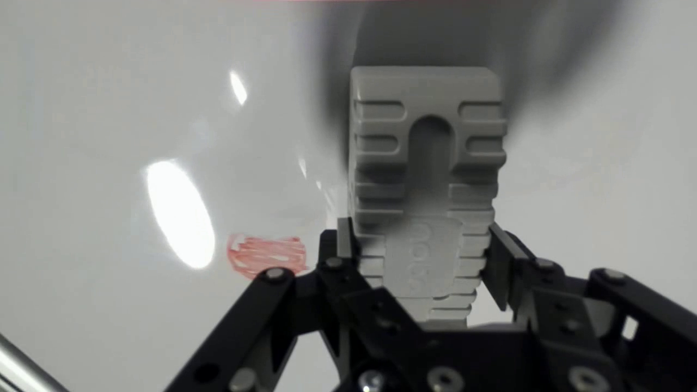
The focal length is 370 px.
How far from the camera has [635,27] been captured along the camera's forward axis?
176 mm

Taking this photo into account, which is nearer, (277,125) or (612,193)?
(277,125)

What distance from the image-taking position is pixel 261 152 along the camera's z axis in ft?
0.576

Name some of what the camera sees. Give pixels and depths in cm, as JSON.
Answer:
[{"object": "eraser", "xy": [427, 185], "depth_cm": 14.3}]

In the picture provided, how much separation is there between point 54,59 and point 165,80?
41 mm

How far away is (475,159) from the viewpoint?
138 mm

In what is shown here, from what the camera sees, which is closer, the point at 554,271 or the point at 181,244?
the point at 554,271

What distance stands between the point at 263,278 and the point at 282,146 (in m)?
0.076

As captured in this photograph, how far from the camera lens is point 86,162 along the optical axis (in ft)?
0.547

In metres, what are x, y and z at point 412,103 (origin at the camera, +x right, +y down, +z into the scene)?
(0.025, -0.033, 0.134)

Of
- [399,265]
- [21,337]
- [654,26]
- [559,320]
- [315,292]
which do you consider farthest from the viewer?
[21,337]

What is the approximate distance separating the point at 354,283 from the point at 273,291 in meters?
0.024

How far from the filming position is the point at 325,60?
161mm

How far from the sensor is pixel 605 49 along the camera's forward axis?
179mm

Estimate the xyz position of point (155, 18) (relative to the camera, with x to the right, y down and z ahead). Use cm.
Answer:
(-7.3, -6.9, 14.5)

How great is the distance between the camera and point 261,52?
156mm

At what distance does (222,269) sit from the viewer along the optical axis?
7.99 inches

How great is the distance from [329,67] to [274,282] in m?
0.096
